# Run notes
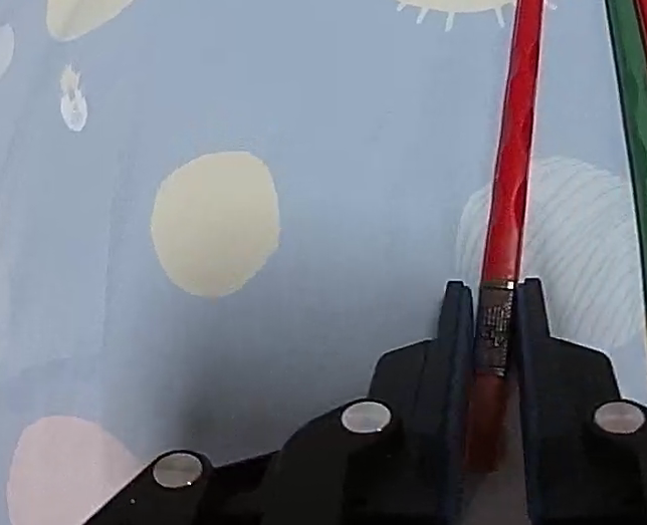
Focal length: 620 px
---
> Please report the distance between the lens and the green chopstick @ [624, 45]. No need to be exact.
Around 0.13 m.
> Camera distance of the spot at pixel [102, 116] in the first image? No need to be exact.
I'd say 0.16 m.
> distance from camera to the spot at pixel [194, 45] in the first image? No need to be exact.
It's about 0.16 m away.
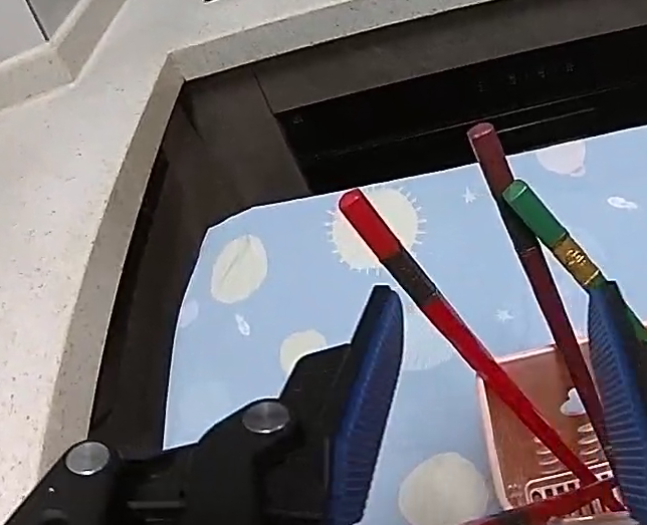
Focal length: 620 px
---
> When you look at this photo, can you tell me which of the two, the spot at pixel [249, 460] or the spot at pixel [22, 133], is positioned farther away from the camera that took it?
Farther: the spot at pixel [22, 133]
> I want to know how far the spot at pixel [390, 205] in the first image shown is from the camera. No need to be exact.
I'd say 0.14 m.
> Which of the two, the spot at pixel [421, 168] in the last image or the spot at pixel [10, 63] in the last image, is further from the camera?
The spot at pixel [421, 168] in the last image lies farther out.
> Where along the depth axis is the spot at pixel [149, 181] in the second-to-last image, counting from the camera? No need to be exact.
About 0.15 m.
